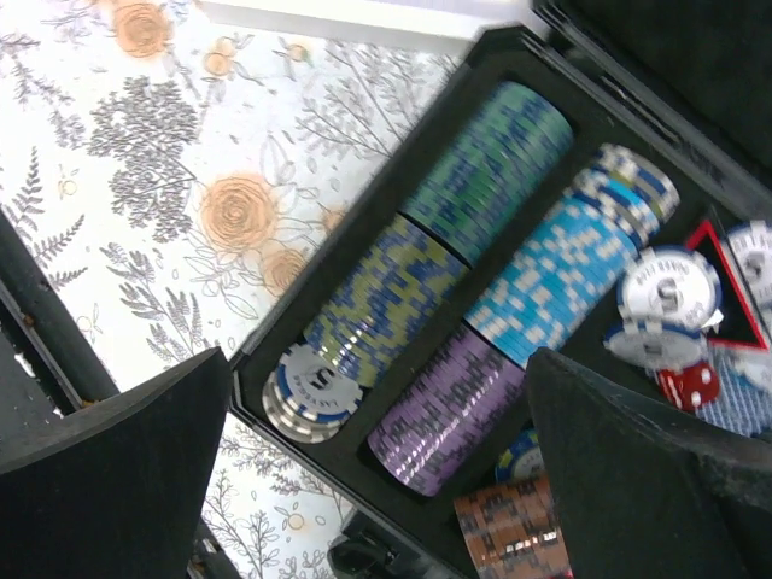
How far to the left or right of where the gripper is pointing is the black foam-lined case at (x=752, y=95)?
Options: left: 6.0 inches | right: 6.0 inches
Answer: right: 6.0 inches
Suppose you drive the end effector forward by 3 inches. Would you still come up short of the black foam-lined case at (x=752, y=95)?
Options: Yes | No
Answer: Yes
